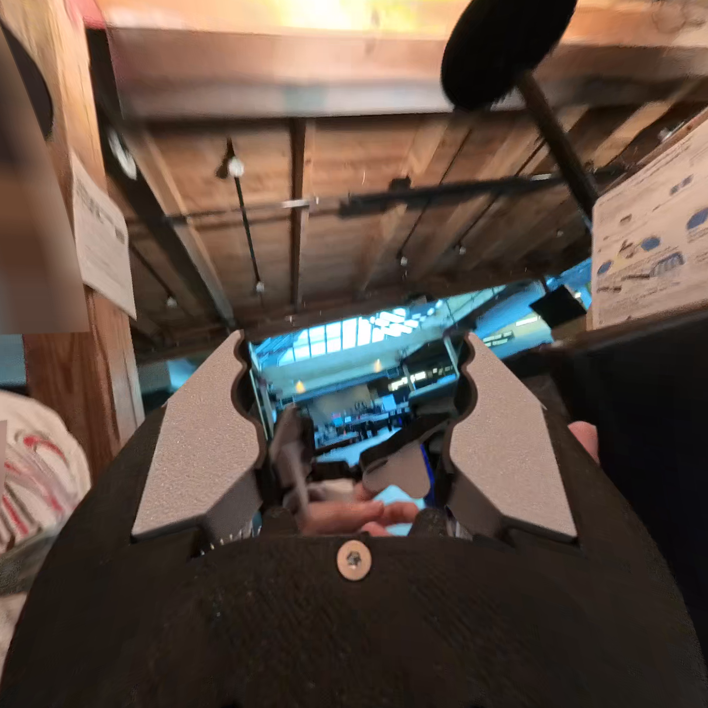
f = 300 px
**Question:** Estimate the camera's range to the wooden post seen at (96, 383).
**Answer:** about 73.9cm

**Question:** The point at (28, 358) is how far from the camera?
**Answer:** about 73.2cm

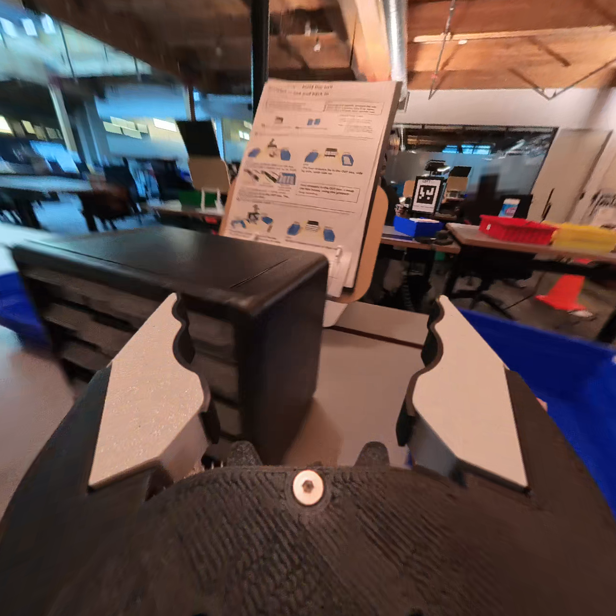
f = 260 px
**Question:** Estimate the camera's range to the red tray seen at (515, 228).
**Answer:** about 146.0cm

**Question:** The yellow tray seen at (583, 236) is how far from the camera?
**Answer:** about 140.6cm

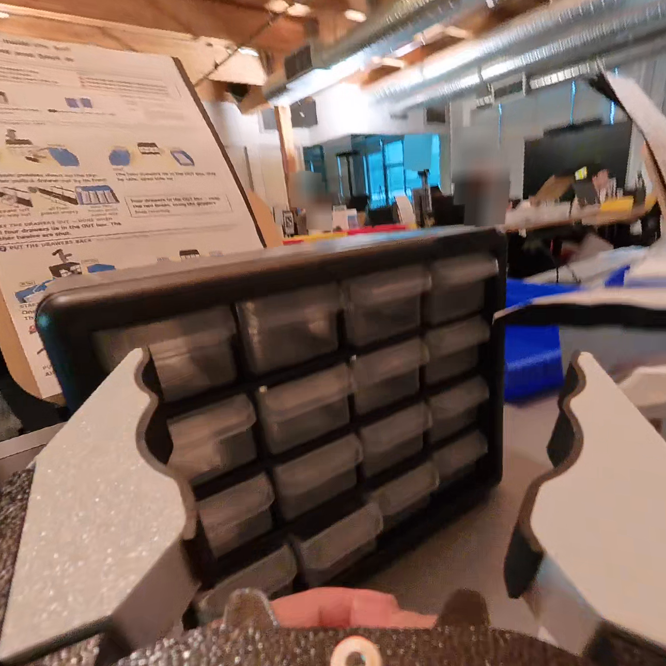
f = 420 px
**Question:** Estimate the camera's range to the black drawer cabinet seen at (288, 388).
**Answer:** about 21.7cm

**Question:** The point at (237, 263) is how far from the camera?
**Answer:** about 20.0cm

